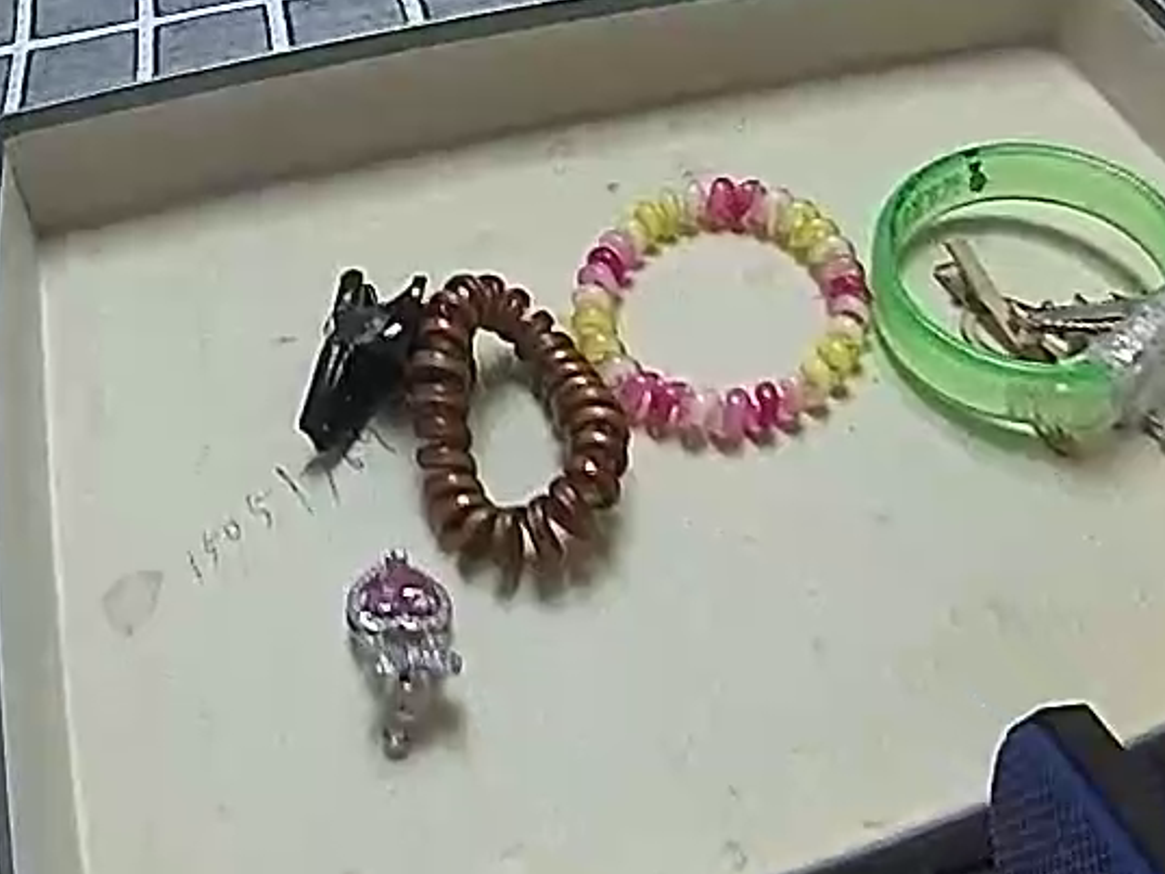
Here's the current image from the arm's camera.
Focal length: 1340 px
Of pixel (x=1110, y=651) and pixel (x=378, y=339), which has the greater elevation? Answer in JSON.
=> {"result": "pixel (x=378, y=339)"}
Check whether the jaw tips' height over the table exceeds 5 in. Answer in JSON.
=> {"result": false}
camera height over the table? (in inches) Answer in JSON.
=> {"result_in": 8.1}
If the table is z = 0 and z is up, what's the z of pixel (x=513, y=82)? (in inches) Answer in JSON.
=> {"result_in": 0.7}
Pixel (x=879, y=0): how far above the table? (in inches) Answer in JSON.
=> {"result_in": 0.8}
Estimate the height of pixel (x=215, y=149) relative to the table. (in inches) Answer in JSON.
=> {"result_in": 0.6}
